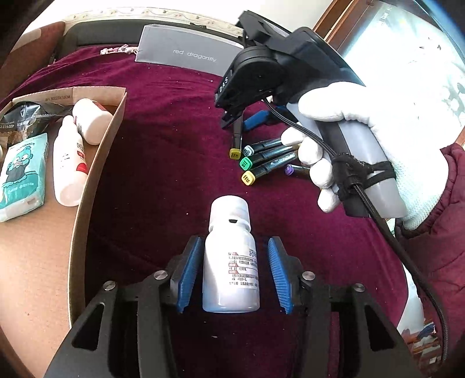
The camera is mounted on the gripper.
Question: What is the 3D position of the white pill bottle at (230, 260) relative to the camera, given as x, y, z in millimetres with axes x forward, y right, z up?
Answer: 92, -2, -35

